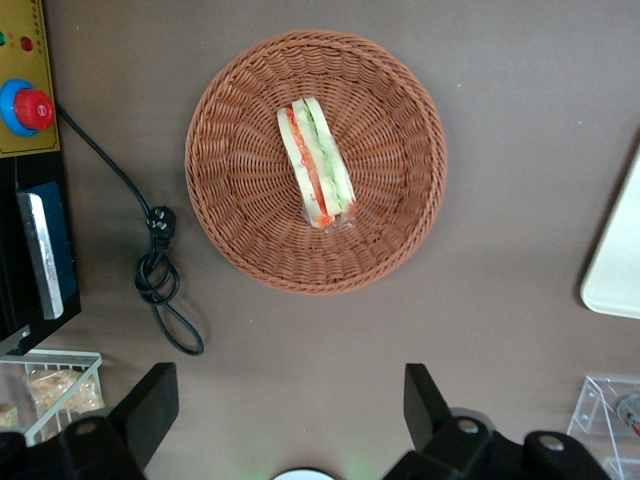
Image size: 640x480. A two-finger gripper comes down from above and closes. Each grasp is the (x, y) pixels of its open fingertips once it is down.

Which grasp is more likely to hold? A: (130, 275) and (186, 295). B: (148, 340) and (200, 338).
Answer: A

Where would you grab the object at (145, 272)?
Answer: [[130, 276], [188, 289]]

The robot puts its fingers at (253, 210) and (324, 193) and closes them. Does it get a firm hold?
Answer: No

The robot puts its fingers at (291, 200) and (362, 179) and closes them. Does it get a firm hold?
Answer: Yes

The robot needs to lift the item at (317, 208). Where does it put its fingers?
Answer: [[285, 171], [347, 144]]

